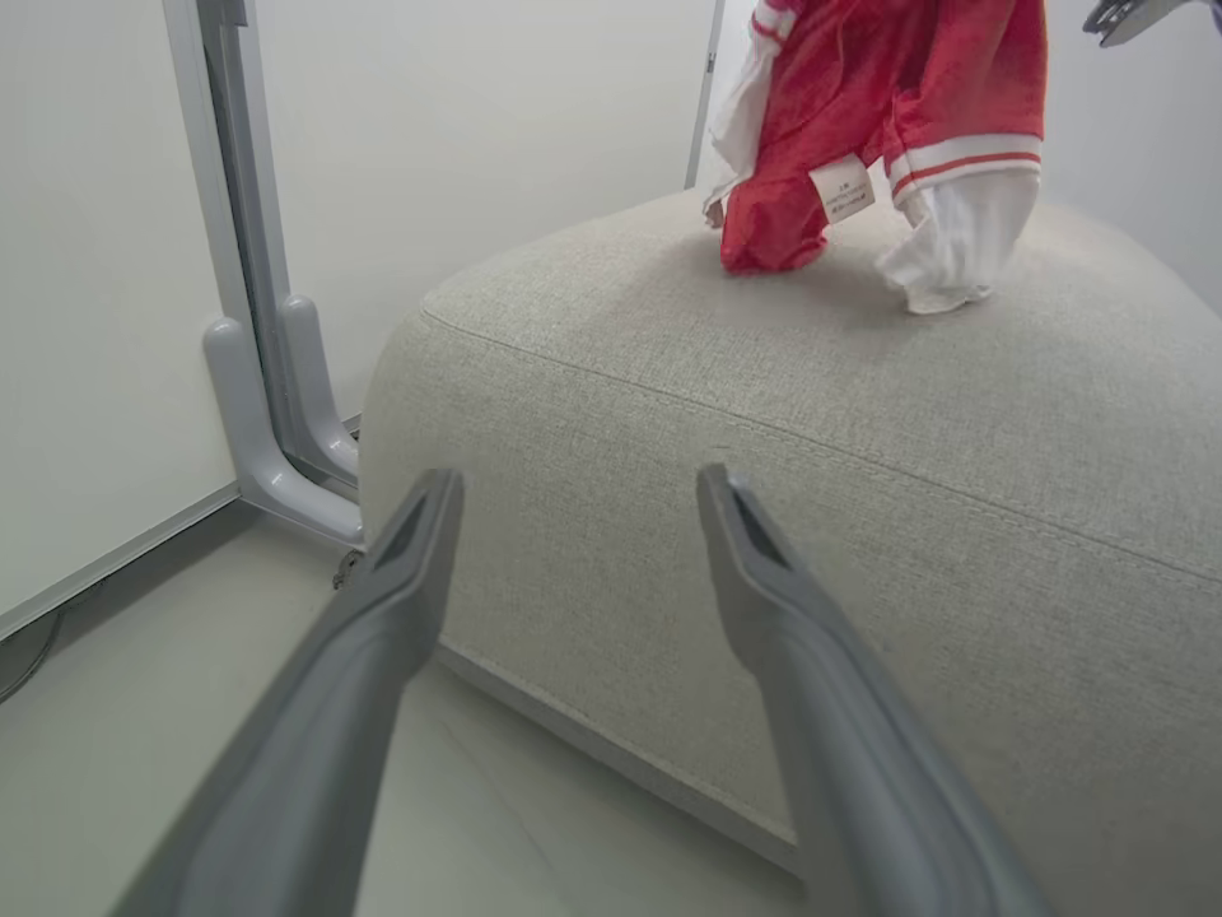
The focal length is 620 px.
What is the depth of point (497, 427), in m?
0.329
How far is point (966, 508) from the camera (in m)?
0.247
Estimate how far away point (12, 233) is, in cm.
38.5
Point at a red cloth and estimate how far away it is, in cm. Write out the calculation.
Pixel: (906, 87)
Opposite edges: (760, 136), (1041, 136)
Size in pixels = 1041 - 760 = 281 px
True size ~ 12.8 cm
Distance = focal length * true size / size in pixels = 620 * 12.8 / 281 = 28.2 cm
